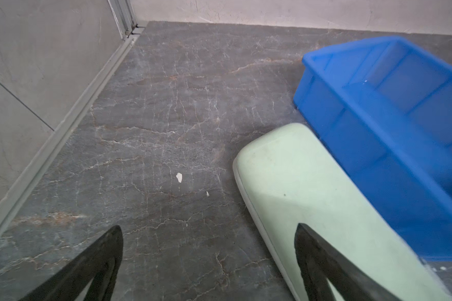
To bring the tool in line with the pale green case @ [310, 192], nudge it right.
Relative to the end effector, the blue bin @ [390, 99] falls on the right.
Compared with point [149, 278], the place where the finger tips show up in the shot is higher.
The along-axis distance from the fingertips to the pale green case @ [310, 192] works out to 36 mm.
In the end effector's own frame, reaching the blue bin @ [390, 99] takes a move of 239 mm right, 33 mm up and 160 mm forward.
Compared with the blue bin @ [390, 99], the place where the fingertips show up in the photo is lower.
